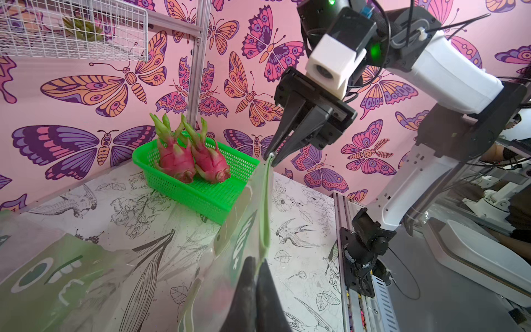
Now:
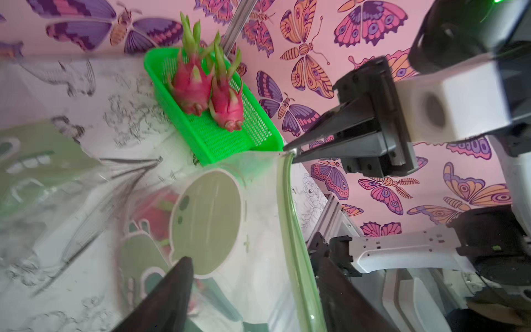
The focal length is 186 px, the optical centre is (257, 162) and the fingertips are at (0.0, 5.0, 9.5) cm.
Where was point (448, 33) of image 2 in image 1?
[314, 34]
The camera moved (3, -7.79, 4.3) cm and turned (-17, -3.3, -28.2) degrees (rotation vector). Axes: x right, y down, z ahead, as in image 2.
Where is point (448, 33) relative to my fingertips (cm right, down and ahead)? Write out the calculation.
In image 1: (314, 34)
Lens distortion: small, but non-square pixels can throw off triangulation
Depth ≈ 16.0 cm
Right of the camera ≈ 16.6 cm
Down from the camera ≈ -10.4 cm
From the fingertips = (right, down, depth) − fingertips = (16.6, -10.4, 16.0) − (0.0, 5.0, 9.5) = (16.6, -15.4, 6.5) cm
Between the fingers? no
